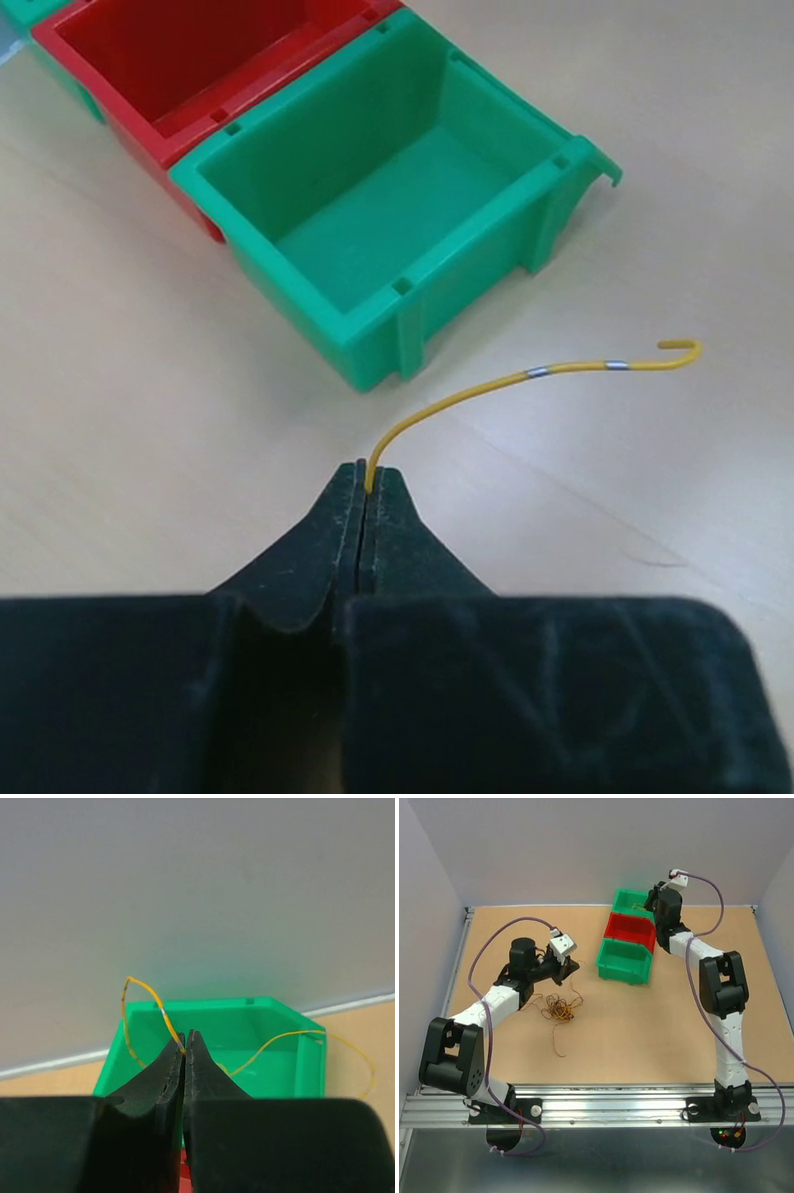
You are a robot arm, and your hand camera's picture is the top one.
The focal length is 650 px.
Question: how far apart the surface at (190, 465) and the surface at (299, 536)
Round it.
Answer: 9in.

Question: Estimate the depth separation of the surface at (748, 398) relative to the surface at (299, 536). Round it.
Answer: 8in.

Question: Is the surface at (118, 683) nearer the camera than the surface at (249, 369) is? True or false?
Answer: True.

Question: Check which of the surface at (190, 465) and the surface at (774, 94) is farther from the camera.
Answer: The surface at (774, 94).

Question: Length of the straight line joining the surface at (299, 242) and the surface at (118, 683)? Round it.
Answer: 13in.

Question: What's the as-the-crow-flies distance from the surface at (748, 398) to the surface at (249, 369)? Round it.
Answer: 10in.

